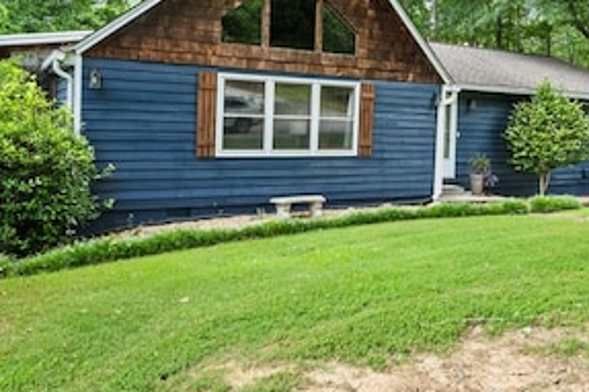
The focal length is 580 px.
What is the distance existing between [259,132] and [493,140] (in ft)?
20.2

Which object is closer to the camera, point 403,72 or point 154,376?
point 154,376

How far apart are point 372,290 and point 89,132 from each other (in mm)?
5662

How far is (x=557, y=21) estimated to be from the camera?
18.9m

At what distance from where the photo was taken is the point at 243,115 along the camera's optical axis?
995 cm

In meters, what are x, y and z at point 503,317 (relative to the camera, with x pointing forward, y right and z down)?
(4.11, 1.48, 0.83)

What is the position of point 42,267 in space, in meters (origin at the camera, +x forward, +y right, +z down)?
(7.09, -2.72, 0.72)

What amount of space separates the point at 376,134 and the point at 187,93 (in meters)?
3.66

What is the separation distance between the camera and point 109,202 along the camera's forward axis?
30.2ft

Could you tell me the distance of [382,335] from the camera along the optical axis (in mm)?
3915

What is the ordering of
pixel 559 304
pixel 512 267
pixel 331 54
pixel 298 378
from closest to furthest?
pixel 298 378 → pixel 559 304 → pixel 512 267 → pixel 331 54

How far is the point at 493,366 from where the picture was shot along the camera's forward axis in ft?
11.0

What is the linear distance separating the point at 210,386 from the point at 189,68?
678cm

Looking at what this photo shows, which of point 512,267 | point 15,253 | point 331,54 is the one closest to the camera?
point 512,267

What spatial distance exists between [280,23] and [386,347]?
7230 millimetres

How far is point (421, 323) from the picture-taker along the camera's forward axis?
13.4 ft

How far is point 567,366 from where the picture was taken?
3.28 meters

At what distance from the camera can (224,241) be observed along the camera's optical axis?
27.2 feet

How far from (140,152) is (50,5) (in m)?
12.8

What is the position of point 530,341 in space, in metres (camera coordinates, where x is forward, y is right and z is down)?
(3.67, 1.49, 0.89)

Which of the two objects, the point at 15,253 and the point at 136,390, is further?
the point at 15,253

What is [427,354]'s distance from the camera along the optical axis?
11.8 feet

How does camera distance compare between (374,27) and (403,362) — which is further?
(374,27)
